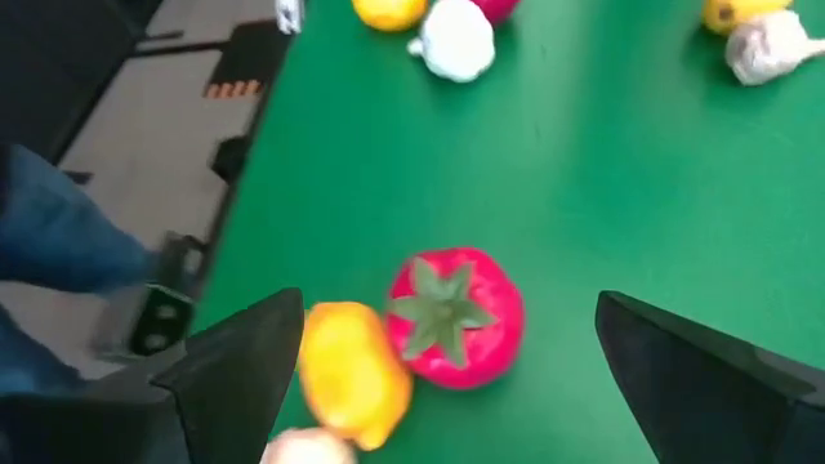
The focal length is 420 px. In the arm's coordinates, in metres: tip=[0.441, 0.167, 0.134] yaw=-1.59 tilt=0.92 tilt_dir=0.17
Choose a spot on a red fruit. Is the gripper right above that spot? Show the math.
Red fruit: at (454, 317)
Spot straight below the gripper: (487, 383)
Error right in the image: about -0.010 m
Error up in the image: about 0.022 m
Image right, in the arm's axes = (cos(yaw), sin(yaw)) = (cos(-1.59), sin(-1.59)) = (-0.019, -1.000)
Image up, in the arm's axes = (-sin(yaw), cos(yaw)) = (1.000, -0.019)
Move = error right * image right + error up * image up = -0.010 * (-0.019, -1.000) + 0.022 * (1.000, -0.019) = (0.022, 0.010) m
Target = tip + move = (0.441, 0.167) + (0.022, 0.010) = (0.463, 0.177) m
Distance to move = sqrt(0.022^2 + 0.010^2) = 0.024 m
Lined up (within 0.02 m)? 0.024 >= 0.02, so no
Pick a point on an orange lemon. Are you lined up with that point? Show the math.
Orange lemon: at (351, 375)
Spot straight below the gripper: (487, 383)
Error right in the image: about -0.062 m
Error up in the image: about 0.003 m
Image right, in the arm's axes = (cos(yaw), sin(yaw)) = (cos(-1.59), sin(-1.59)) = (-0.019, -1.000)
Image up, in the arm's axes = (-sin(yaw), cos(yaw)) = (1.000, -0.019)
Move = error right * image right + error up * image up = -0.062 * (-0.019, -1.000) + 0.003 * (1.000, -0.019) = (0.004, 0.062) m
Target = tip + move = (0.441, 0.167) + (0.004, 0.062) = (0.445, 0.229) m
Distance to move = sqrt(0.004^2 + 0.062^2) = 0.062 m
Lined up (within 0.02 m)? 0.062 >= 0.02, so no
